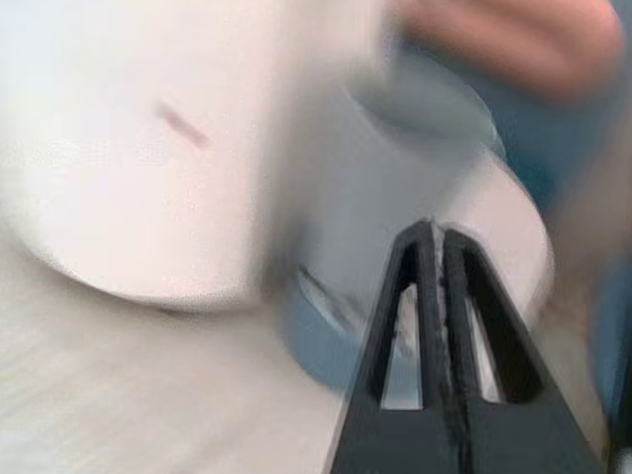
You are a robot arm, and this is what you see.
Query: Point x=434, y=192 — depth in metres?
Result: About 0.264m.
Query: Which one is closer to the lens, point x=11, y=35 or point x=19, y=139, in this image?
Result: Point x=11, y=35.
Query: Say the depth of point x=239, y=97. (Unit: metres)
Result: About 0.263m.
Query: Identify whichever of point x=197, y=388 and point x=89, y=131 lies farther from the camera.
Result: Point x=197, y=388.
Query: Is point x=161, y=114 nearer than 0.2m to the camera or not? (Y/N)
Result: N.
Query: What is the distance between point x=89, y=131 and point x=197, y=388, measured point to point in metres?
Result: About 0.153m.
